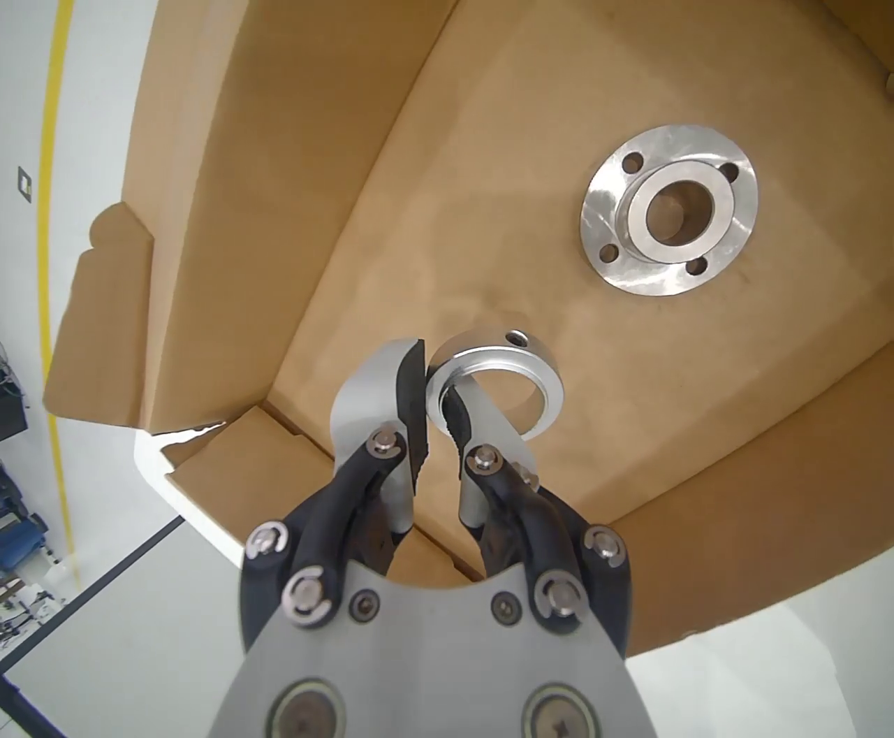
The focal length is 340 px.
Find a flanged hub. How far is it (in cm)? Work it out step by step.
Location: (607, 231)
Edges: (581, 210), (758, 210)
Size in pixels = 758 - 581 = 177 px
Actual size: about 5.7 cm
Distance = focal length * actual size / size in pixels = 340 * 5.7 / 177 = 10.9 cm
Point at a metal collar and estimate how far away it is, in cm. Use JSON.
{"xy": [489, 347], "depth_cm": 10.4}
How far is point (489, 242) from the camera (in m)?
0.142
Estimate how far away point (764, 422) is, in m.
0.130
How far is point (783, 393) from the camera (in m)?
0.124
